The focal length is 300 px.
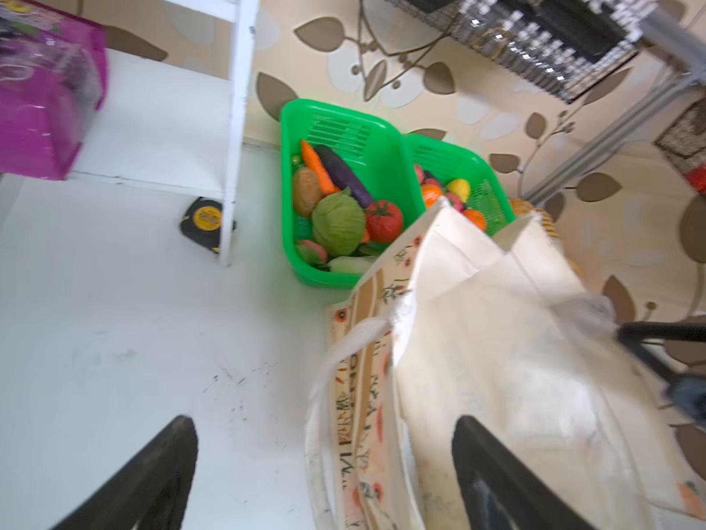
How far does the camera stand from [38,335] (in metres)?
0.31

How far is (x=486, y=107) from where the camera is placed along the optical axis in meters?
0.67

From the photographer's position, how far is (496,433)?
287 millimetres

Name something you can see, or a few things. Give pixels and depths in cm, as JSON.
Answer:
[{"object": "dull brown potato", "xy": [306, 190], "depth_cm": 51.9}, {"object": "glossy green slotted basket", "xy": [343, 128], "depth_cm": 63.0}, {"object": "shiny red tomato", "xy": [383, 221], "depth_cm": 54.0}, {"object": "ribbed round cabbage", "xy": [338, 223], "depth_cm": 46.8}]

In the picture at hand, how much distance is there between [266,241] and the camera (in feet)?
1.66

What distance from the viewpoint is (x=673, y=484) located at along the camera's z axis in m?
0.25

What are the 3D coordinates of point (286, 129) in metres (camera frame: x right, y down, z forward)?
(-0.121, -0.225, 0.513)

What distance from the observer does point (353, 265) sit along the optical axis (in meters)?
0.49

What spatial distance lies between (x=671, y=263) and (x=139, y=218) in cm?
101.7

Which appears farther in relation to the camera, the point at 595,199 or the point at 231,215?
the point at 595,199

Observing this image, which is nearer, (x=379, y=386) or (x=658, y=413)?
(x=379, y=386)

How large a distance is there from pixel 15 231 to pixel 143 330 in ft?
0.68

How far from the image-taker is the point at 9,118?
0.651ft

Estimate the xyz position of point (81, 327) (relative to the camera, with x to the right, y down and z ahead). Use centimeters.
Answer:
(-33.6, 7.2, 33.3)

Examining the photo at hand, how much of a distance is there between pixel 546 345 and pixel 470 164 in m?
0.56

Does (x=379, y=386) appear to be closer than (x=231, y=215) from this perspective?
Yes

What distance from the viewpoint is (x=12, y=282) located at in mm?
320

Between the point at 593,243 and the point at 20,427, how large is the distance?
1101 mm
